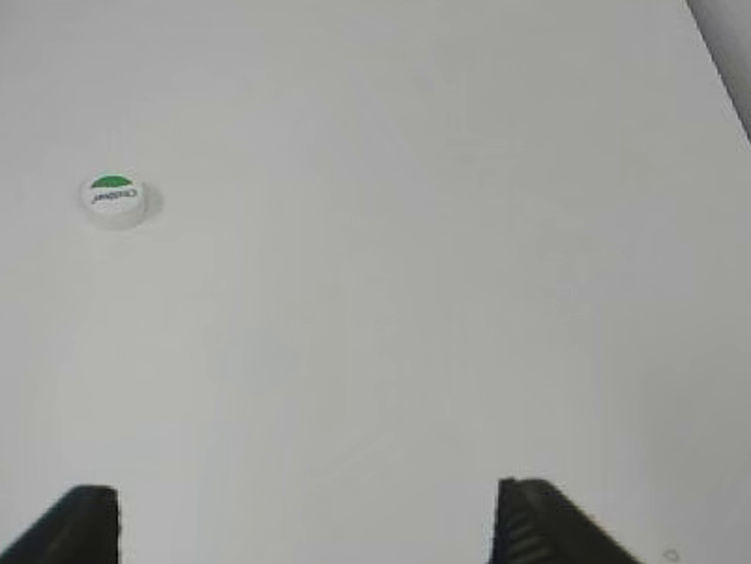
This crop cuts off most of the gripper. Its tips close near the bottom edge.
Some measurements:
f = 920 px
> Along the approach direction, how far must the gripper still advance to reach the cap @ x=111, y=195? Reply in plain English.
39.1cm forward.
> Looking at the gripper, is the cap @ x=111, y=195 off to its left or its right? Reply in plain English.
Left.
